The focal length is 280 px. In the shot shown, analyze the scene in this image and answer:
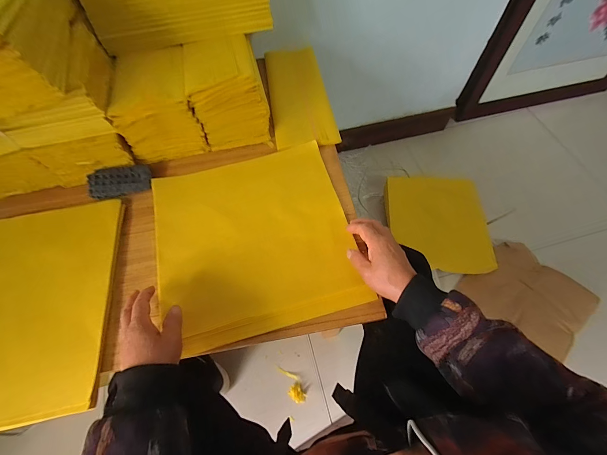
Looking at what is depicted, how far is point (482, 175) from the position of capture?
1.396 meters

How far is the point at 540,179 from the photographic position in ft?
3.920

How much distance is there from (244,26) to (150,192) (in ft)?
1.209

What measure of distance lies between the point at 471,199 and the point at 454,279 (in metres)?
0.257

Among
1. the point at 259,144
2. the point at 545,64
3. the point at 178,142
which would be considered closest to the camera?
the point at 178,142

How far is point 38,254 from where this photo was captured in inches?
18.52

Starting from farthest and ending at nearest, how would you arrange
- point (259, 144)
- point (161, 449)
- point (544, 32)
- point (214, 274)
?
1. point (544, 32)
2. point (259, 144)
3. point (214, 274)
4. point (161, 449)

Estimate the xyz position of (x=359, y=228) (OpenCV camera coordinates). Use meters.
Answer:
(0.083, 0.002, 0.409)

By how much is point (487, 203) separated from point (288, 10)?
1337 mm

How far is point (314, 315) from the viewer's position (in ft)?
1.351

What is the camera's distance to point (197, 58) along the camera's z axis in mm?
508

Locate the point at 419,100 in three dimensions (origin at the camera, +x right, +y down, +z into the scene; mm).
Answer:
(423, -461, 1010)

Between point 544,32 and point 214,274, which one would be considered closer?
point 214,274

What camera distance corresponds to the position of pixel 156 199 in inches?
19.74

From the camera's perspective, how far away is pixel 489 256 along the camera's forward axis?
838 mm

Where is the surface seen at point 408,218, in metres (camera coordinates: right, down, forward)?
(0.375, -0.032, 0.992)

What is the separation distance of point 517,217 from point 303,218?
4.570ft

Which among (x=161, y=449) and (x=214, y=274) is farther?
(x=214, y=274)

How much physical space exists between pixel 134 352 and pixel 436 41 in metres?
1.077

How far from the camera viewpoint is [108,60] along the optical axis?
513mm

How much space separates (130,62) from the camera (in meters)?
0.530

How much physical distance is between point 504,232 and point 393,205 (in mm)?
868

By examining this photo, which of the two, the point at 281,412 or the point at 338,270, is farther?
the point at 281,412
